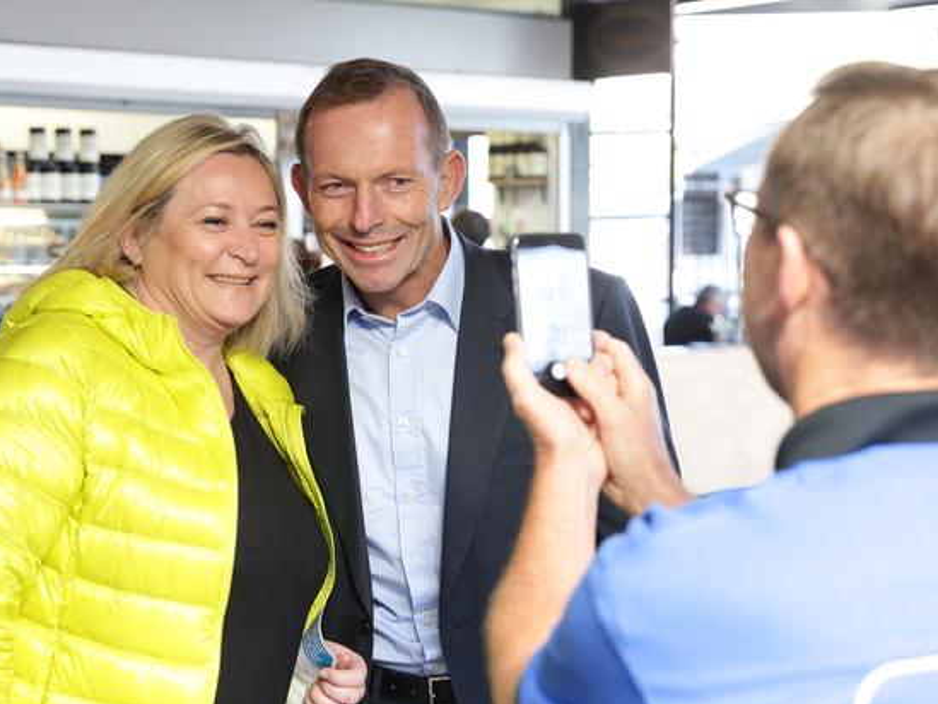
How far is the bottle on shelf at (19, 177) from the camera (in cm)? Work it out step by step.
Edges: (17, 151), (19, 202)
Physical span ≈ 23.1 cm
Span in the image = √((19 - 17)² + (202 - 151)²) = 51 px
Focal length ≈ 1360 px
Depth = focal length · physical span / span in the image = 1360 · 23.1 / 51 = 616.0 cm
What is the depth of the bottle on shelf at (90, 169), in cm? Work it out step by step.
Edges: (87, 128), (90, 201)
Physical span ≈ 33.5 cm
Span in the image = √((90 - 87)² + (201 - 128)²) = 73 px
Depth = focal length · physical span / span in the image = 1360 · 33.5 / 73 = 624.1 cm
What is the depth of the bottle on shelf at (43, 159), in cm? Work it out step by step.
Edges: (43, 127), (43, 201)
Physical span ≈ 33.3 cm
Span in the image = 201 - 127 = 74 px
Depth = focal length · physical span / span in the image = 1360 · 33.3 / 74 = 612.0 cm
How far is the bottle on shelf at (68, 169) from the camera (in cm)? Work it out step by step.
Edges: (61, 127), (70, 201)
Physical span ≈ 33.8 cm
Span in the image = √((70 - 61)² + (201 - 127)²) = 75 px
Depth = focal length · physical span / span in the image = 1360 · 33.8 / 75 = 612.9 cm
